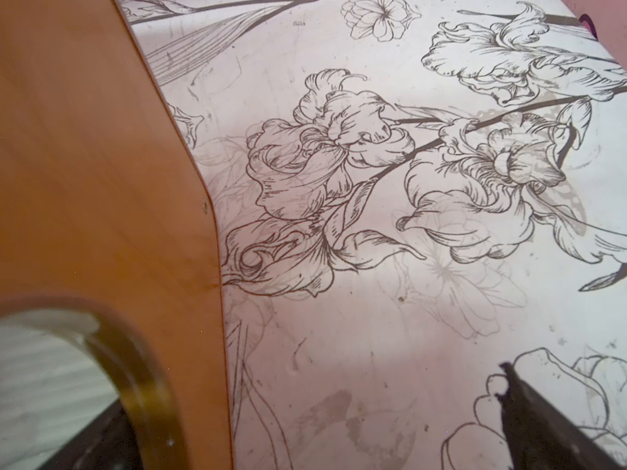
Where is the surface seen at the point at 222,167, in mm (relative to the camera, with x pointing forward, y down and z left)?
(190, -34, 49)

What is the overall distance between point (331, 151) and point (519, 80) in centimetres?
12.9

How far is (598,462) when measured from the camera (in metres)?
0.07

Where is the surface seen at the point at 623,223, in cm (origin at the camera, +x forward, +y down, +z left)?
(16.6, -0.5, -15.0)

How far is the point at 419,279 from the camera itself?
0.521 ft

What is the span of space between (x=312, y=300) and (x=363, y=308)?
0.073ft

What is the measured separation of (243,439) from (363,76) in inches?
7.47

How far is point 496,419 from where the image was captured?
0.14 metres

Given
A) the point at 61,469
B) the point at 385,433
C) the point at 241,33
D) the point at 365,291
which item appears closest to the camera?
the point at 61,469

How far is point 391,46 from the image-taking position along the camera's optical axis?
22.9 centimetres

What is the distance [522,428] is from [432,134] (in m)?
0.14

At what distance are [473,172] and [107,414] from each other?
0.18 m

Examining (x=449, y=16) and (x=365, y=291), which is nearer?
(x=365, y=291)

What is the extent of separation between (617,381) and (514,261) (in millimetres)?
54

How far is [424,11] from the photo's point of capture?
0.805ft

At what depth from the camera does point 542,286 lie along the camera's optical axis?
0.508ft

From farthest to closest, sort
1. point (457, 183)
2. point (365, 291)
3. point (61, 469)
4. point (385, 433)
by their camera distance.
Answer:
1. point (457, 183)
2. point (365, 291)
3. point (385, 433)
4. point (61, 469)

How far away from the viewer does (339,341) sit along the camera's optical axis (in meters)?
0.15

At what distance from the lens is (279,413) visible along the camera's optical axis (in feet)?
0.46

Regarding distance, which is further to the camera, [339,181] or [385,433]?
[339,181]

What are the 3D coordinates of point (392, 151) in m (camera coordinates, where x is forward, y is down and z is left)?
(0.190, -0.043, -0.044)

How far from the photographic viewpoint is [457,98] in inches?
8.11
